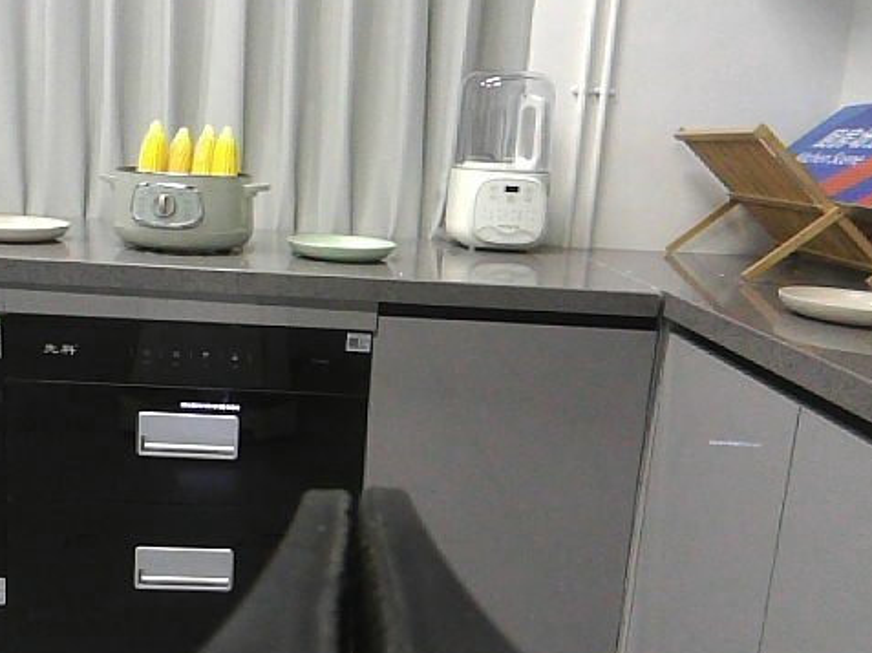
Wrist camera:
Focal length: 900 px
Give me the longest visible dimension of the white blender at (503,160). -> Looks like 1.2 feet.
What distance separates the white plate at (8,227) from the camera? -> Roughly 5.2 feet.
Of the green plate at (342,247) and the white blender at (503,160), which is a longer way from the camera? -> The white blender, it's more distant.
